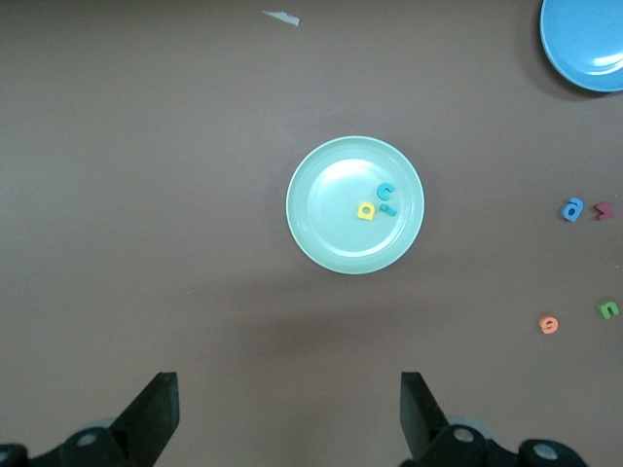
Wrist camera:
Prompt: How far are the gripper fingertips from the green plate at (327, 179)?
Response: 41.6 centimeters

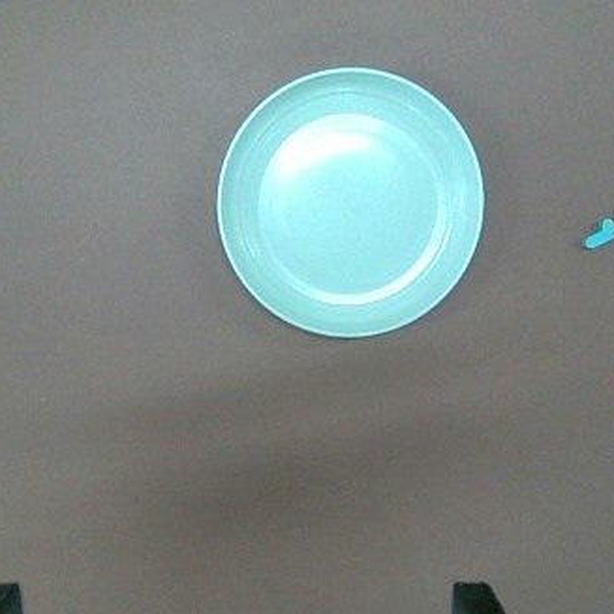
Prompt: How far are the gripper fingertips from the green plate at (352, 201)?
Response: 42.5 centimeters

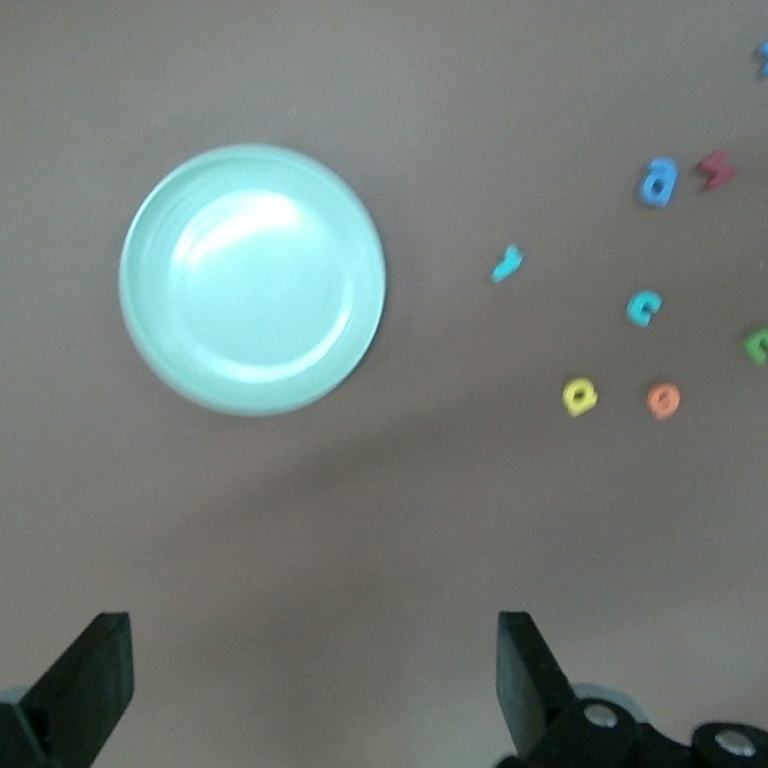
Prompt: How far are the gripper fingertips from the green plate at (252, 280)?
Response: 36.0 centimeters

